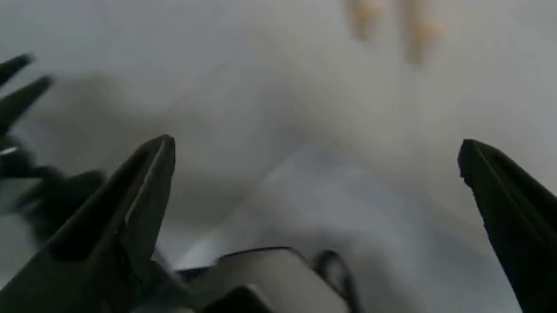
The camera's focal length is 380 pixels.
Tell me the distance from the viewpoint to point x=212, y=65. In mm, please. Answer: The z-distance from the camera to point x=212, y=65 is 842 mm.
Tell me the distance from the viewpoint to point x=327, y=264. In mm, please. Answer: The z-distance from the camera to point x=327, y=264 is 751 mm.
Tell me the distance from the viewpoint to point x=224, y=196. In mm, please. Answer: The z-distance from the camera to point x=224, y=196 is 1051 mm.
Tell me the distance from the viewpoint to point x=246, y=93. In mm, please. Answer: The z-distance from the camera to point x=246, y=93 is 934 mm.
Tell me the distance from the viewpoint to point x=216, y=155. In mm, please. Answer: The z-distance from the camera to point x=216, y=155 is 971 mm.
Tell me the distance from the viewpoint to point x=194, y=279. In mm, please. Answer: The z-distance from the camera to point x=194, y=279 is 776 mm.
